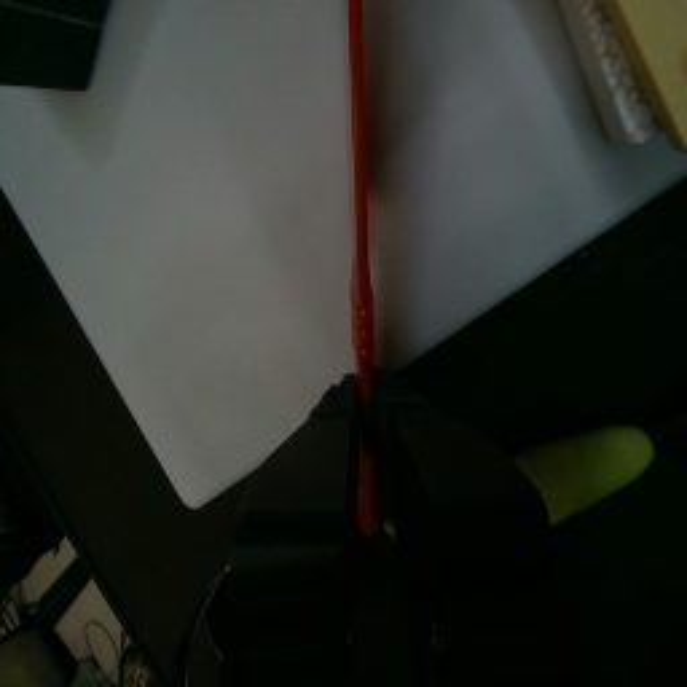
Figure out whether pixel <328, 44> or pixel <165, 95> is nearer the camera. Pixel <328, 44>.
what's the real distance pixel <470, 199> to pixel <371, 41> 4.4 centimeters.
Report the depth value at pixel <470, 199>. 12.1 centimeters.
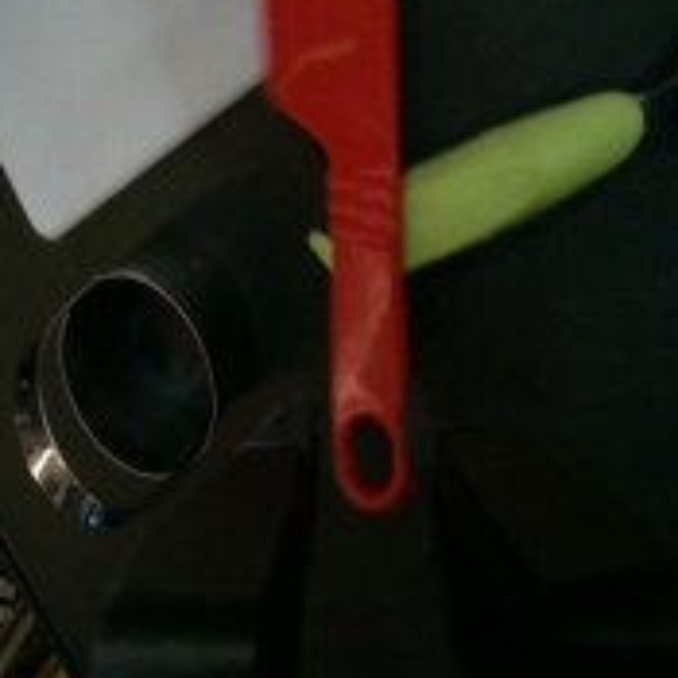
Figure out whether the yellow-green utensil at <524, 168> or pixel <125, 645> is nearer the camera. Pixel <125, 645>.
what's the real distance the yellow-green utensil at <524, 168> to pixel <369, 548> 11.2 centimeters.
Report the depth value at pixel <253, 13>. 16.6 centimeters.
